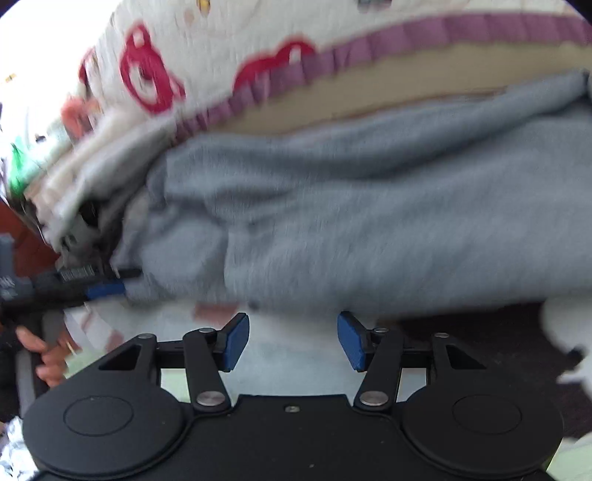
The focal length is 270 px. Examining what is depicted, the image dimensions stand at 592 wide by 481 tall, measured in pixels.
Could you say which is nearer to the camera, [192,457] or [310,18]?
[192,457]

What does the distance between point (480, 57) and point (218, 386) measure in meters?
0.439

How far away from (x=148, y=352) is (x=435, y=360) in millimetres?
86

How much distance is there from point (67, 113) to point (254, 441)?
982 mm

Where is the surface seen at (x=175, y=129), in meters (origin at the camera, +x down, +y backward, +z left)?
(-0.286, -0.562, 0.260)

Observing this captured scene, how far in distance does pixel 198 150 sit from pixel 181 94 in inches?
9.99

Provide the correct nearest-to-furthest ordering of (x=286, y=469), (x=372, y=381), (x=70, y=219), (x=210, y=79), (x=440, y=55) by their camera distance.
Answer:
(x=286, y=469) → (x=372, y=381) → (x=440, y=55) → (x=70, y=219) → (x=210, y=79)

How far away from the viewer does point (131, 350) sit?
7.7cm

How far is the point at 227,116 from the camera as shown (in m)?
0.510

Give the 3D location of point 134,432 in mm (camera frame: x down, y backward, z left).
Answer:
(36, -41, 31)

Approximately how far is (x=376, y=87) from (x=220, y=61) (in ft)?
0.910

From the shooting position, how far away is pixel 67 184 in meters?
0.353

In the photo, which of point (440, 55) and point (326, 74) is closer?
point (440, 55)

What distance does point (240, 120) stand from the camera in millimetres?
509

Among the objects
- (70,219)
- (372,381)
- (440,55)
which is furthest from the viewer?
(70,219)

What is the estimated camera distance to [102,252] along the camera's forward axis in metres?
0.416

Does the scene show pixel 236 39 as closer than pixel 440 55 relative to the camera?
No

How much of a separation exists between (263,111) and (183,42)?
8.75 inches

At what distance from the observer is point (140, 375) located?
61 millimetres

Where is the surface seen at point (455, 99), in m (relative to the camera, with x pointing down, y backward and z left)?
(-0.207, -0.284, -0.222)

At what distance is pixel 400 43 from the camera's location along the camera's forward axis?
283 mm

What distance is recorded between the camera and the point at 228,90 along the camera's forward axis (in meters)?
0.457

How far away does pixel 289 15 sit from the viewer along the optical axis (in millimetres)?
307
